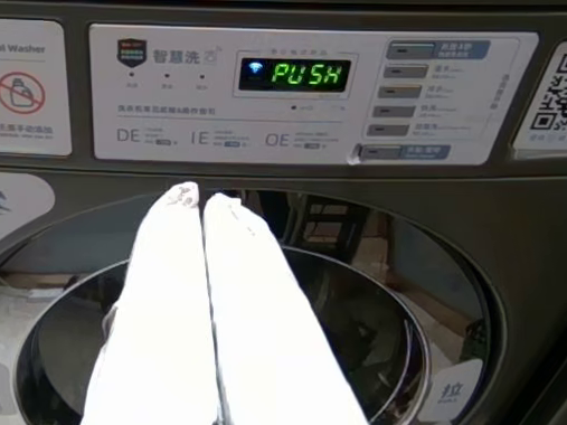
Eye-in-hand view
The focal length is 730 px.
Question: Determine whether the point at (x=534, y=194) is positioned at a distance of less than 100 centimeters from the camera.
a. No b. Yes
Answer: b.

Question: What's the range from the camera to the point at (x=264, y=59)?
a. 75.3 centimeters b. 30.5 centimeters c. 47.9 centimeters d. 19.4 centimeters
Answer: c.

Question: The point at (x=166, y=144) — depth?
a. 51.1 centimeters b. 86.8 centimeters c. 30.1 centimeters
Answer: a.

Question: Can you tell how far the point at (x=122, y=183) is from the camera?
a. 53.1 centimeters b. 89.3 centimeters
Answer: a.

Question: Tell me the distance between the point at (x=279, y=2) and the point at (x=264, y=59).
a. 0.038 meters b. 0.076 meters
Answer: a.

